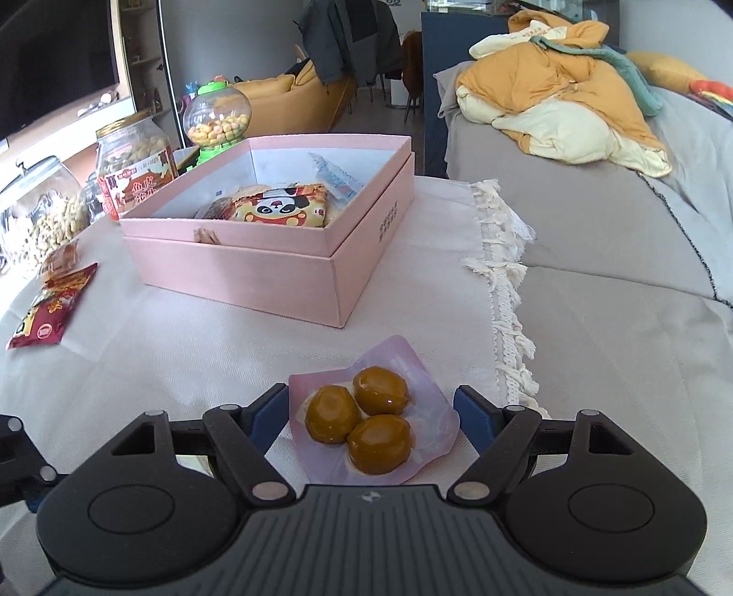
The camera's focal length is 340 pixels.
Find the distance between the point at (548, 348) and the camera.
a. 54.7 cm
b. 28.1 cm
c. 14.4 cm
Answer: b. 28.1 cm
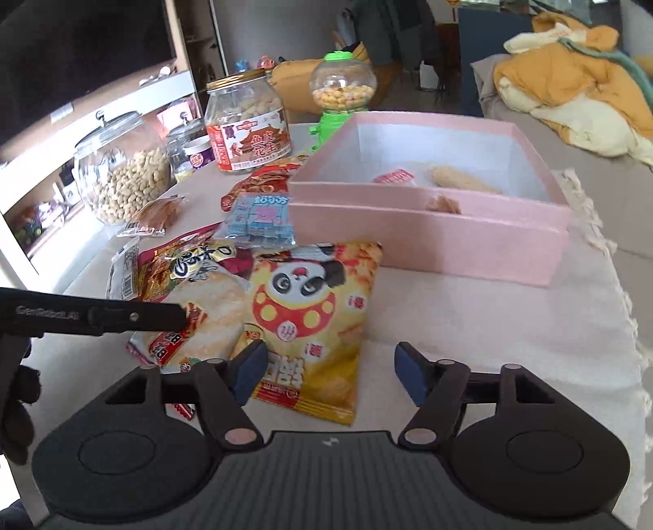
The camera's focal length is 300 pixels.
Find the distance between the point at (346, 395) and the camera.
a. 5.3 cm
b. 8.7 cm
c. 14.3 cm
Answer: c. 14.3 cm
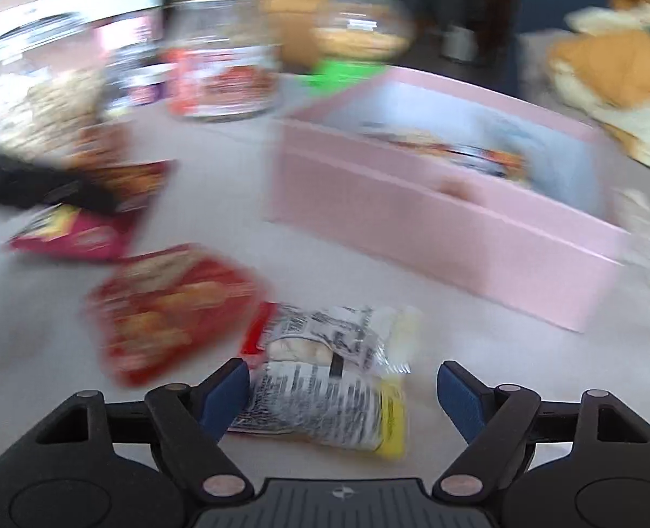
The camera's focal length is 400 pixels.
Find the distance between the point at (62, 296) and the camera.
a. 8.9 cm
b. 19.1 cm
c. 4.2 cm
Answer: b. 19.1 cm
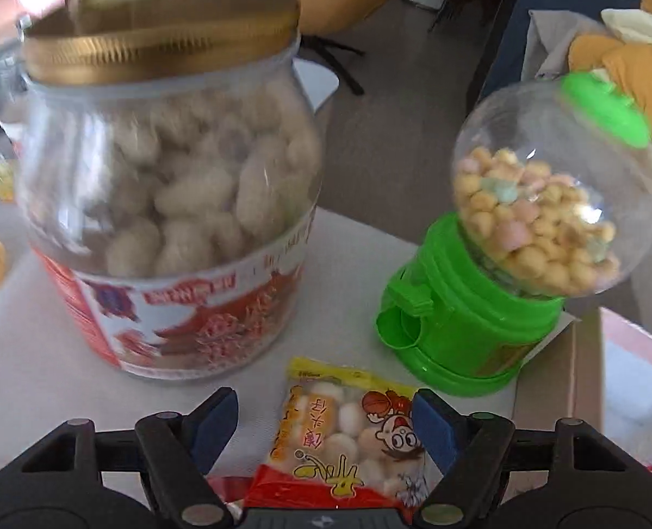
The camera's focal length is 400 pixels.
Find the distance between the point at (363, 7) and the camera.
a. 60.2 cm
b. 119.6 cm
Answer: b. 119.6 cm
